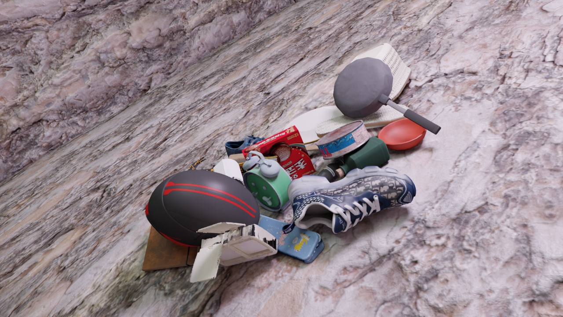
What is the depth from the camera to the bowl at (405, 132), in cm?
102.0
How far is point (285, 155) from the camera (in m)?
1.042
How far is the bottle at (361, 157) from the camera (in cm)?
98.0
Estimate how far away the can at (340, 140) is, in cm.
101.2
